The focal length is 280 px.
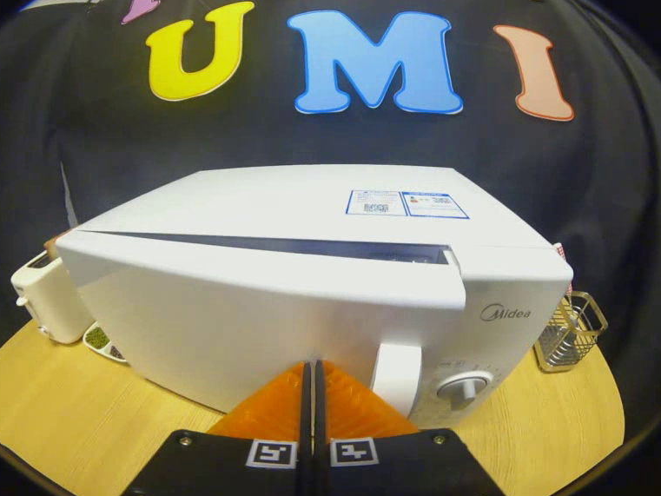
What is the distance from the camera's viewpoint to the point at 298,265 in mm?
130

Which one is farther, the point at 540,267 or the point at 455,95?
the point at 455,95

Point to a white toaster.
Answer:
(46, 299)

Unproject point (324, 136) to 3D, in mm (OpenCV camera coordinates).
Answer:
(-10, -261, 543)

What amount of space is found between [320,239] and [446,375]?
0.425ft

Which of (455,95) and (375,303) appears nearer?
(375,303)

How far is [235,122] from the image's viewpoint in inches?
21.53

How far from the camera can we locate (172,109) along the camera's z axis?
0.536 meters

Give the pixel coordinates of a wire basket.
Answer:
(571, 333)

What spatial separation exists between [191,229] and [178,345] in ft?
0.329

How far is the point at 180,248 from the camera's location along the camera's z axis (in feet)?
0.484

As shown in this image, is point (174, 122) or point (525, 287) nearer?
point (525, 287)

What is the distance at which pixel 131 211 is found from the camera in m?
0.226

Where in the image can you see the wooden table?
(63,425)

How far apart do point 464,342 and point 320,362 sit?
0.081 metres

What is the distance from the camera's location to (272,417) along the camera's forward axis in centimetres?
8.6

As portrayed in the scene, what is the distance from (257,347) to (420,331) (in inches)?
3.61

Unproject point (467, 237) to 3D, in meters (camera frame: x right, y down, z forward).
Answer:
(0.077, -0.007, 0.147)

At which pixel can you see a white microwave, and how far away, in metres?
(307,294), 0.119 metres

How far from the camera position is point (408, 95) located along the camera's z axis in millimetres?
470

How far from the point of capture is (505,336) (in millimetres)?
133

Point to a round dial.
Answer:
(465,386)
